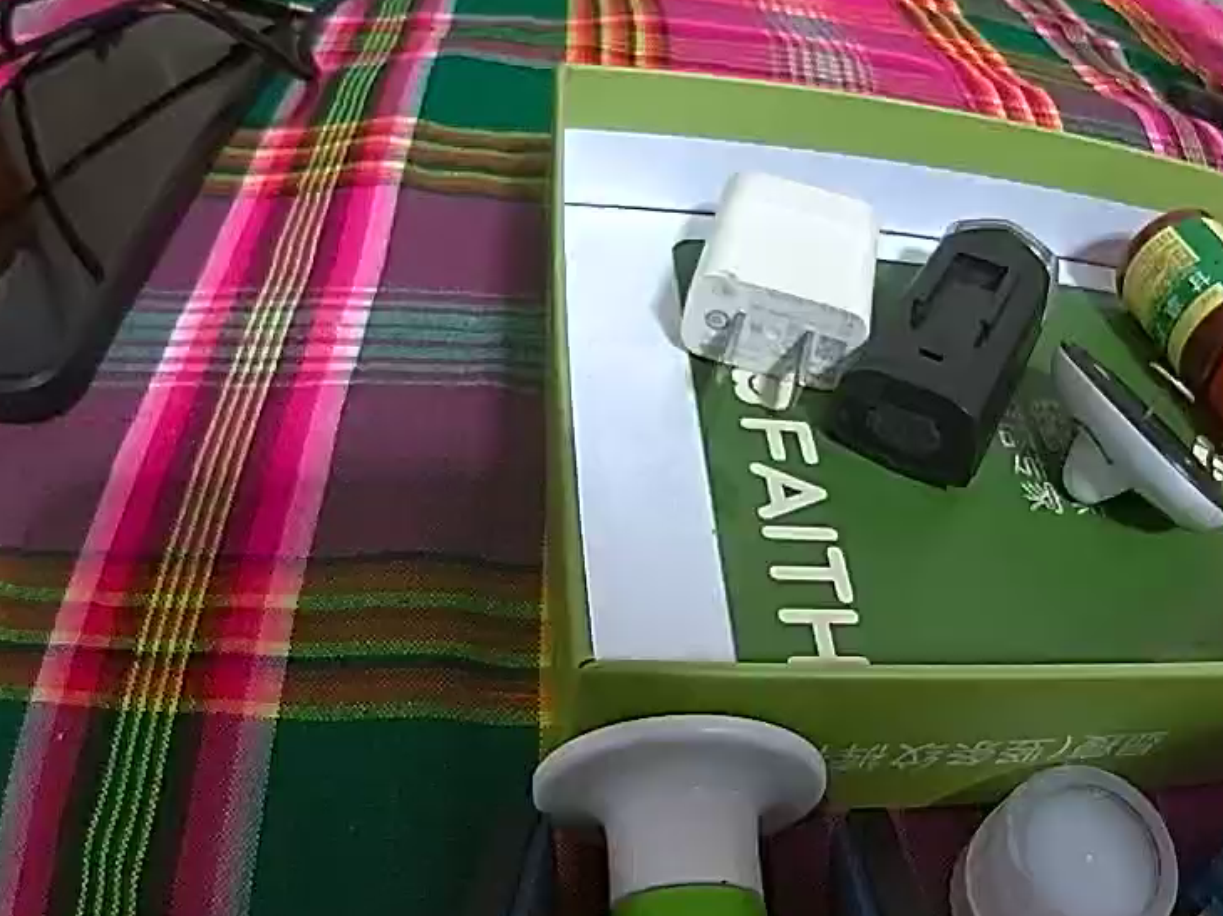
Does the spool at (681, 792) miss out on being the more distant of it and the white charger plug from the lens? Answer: yes
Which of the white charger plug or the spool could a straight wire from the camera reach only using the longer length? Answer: the white charger plug
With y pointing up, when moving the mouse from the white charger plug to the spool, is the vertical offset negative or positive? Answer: negative
